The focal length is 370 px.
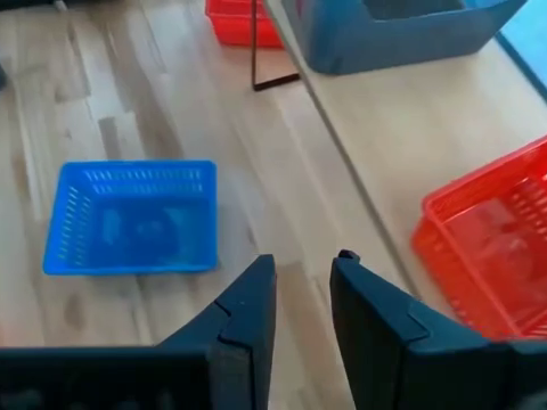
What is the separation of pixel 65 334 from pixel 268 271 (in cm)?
35.0

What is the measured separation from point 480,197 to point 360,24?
15.9 cm

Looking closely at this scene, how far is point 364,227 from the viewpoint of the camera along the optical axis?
1.424 feet

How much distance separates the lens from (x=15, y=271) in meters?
0.376

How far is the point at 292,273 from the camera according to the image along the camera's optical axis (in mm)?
403

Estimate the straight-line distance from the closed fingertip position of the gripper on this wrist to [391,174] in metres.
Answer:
0.204

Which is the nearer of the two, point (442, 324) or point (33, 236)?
point (442, 324)

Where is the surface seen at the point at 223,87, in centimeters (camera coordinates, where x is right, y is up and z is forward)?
(-6.8, 16.1, 50.4)

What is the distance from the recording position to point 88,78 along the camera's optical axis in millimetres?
490

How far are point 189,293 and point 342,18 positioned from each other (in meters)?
0.290

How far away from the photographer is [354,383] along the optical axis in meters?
0.085

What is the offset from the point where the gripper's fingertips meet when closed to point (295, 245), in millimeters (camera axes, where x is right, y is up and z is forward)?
(16, -27, 308)

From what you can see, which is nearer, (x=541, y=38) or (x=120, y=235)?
(x=120, y=235)

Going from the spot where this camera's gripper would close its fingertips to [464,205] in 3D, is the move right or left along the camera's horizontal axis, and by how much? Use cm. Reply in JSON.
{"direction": "right", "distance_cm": 13.1}

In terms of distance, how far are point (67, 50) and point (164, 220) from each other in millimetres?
298

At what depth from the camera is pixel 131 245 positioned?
15.71 inches

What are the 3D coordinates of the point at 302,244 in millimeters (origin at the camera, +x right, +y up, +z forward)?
(33, -44, 418)

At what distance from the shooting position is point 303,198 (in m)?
0.443

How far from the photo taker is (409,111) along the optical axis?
0.320 metres

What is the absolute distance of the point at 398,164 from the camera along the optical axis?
0.970 ft

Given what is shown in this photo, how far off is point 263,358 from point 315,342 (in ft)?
1.063

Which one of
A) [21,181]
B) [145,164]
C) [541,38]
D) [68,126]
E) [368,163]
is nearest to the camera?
[368,163]

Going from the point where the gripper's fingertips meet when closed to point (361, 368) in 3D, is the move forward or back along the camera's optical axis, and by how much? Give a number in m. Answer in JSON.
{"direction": "back", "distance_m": 0.029}

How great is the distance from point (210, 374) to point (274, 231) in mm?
388

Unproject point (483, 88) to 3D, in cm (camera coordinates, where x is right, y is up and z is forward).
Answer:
(19.2, 10.7, 33.7)

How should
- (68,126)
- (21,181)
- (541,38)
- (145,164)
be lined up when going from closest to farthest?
(145,164) → (21,181) → (68,126) → (541,38)

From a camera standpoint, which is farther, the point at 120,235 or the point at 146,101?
the point at 146,101
